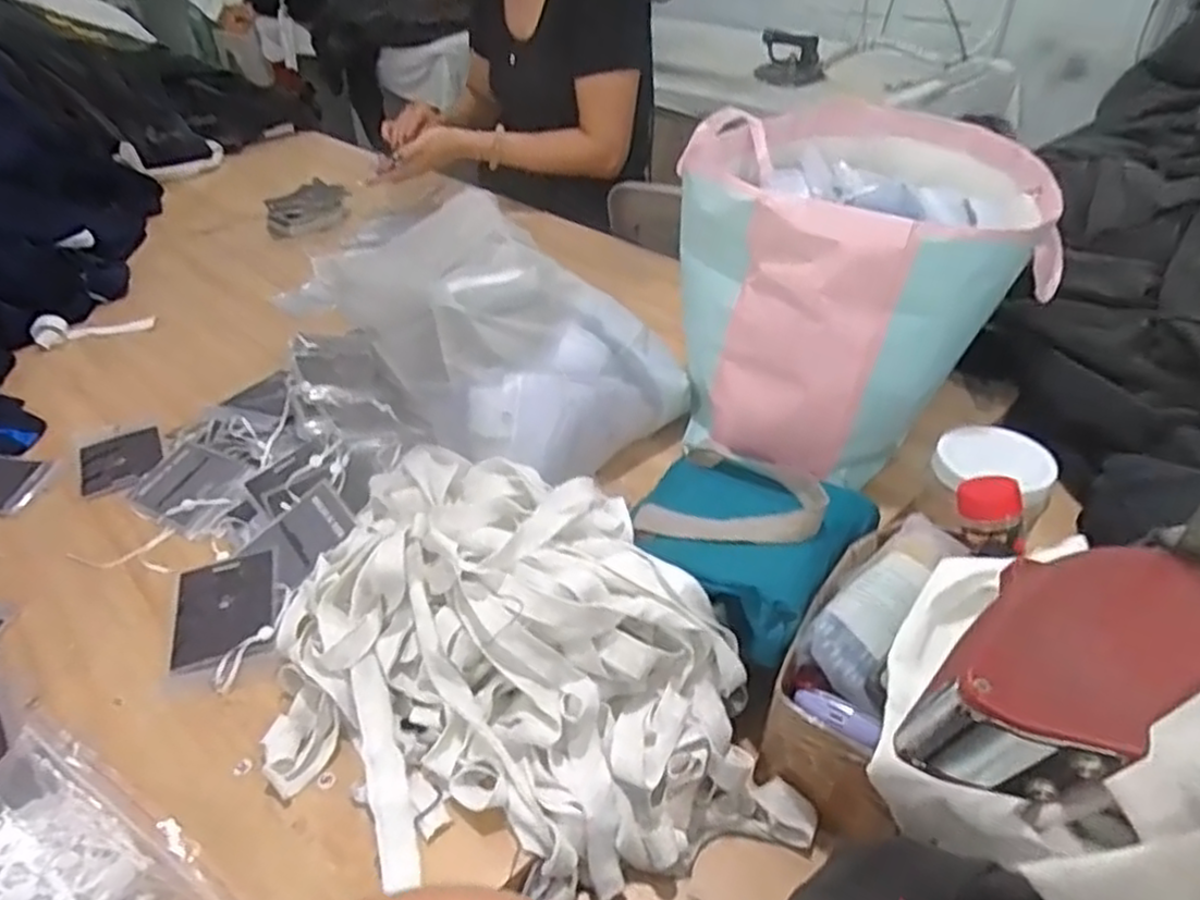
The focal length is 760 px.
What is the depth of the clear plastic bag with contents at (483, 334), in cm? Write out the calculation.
Edges: (338, 253), (593, 474)
Real size ≈ 35.1 cm
Size in the image = √((593 − 338)² + (474 − 253)²) = 337 px
Distance from the camera = focal length × real size / size in the image = 760 × 35.1 / 337 = 79.2 cm
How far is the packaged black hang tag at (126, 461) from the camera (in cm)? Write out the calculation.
Edges: (80, 472), (163, 450)
Real size ≈ 9.0 cm
Size in the image = √((163 − 80)² + (472 − 450)²) = 86 px
Distance from the camera = focal length × real size / size in the image = 760 × 9.0 / 86 = 79.5 cm
